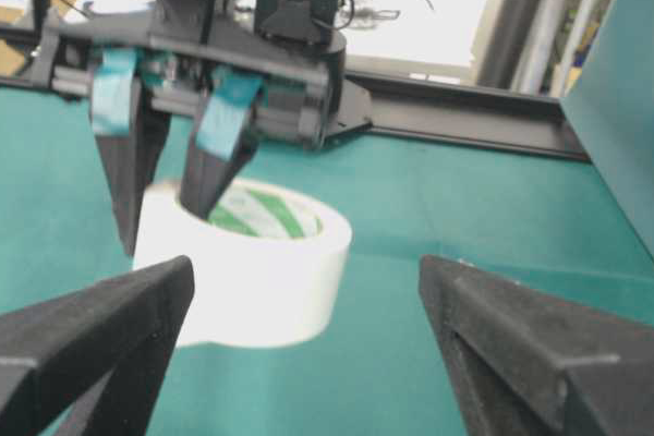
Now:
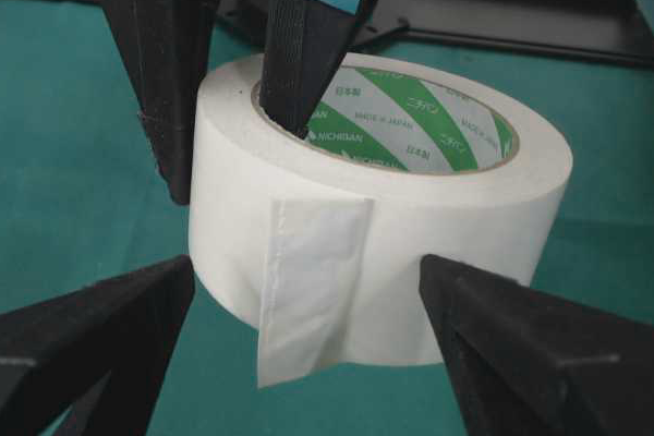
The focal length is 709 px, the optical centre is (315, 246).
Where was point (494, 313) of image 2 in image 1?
on the gripper
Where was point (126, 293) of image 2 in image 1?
on the gripper
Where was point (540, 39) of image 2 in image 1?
[483, 137]
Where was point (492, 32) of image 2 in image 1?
[443, 130]
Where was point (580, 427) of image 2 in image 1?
on the gripper
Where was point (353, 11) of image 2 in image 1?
moved
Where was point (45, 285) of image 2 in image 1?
hidden
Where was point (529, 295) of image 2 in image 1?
on the gripper
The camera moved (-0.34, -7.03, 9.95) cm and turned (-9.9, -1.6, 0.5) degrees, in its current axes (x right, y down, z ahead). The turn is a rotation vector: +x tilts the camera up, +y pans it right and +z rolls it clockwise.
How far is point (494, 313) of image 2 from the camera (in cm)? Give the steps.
Same point in image 1: it moves with the camera, so can't triangulate
Depth by eye ≈ 11.2 cm
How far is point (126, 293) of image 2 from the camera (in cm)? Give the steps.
Same point in image 1: it moves with the camera, so can't triangulate
Depth by eye ≈ 11.9 cm
